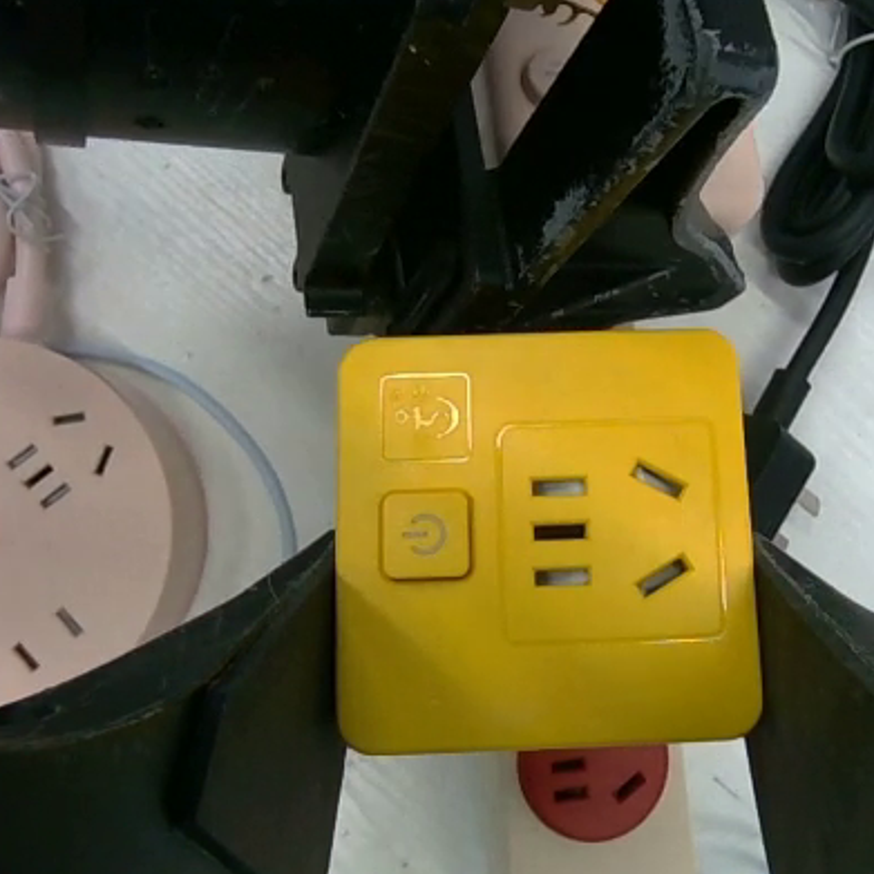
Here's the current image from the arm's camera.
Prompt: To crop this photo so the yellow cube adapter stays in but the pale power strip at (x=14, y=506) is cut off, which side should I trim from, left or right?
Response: left

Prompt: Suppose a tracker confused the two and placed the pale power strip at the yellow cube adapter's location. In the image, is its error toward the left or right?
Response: right

